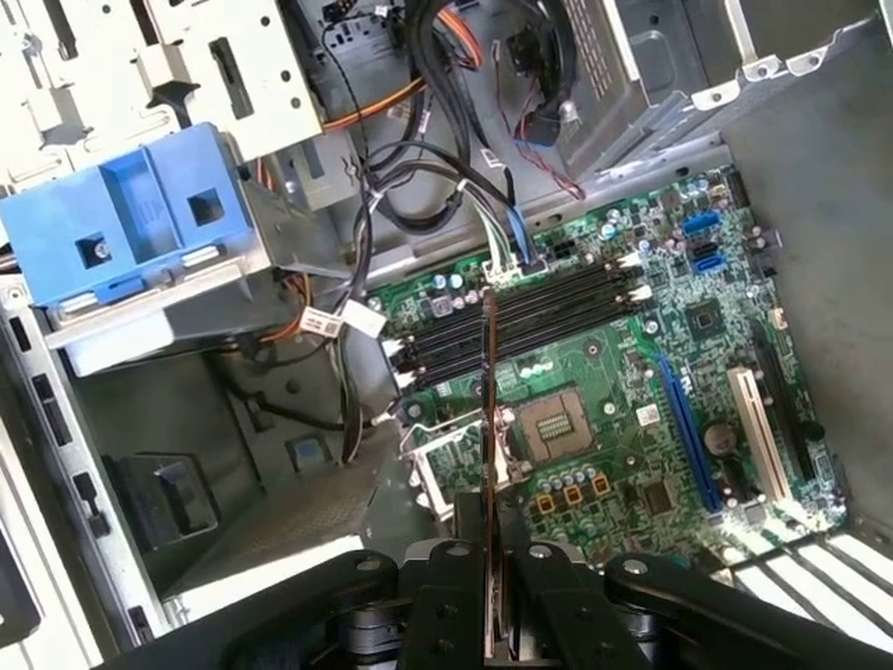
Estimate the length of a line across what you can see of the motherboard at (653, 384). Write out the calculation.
Real size ≈ 24.9 cm
Edge pixels: (402, 447), (793, 350)
Apparent size = √((793 − 402)² + (447 − 350)²) = 403 px
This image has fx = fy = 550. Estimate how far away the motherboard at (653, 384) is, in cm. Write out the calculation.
Depth = focal length × real size / apparent size = 550 × 24.9 / 403 = 34.0 cm
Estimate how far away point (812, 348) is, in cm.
32.7
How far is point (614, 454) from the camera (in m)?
0.348
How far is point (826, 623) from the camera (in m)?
0.286
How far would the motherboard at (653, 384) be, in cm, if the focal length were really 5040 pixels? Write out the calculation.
Depth = focal length × real size / apparent size = 5040 × 24.9 / 403 = 311.4 cm
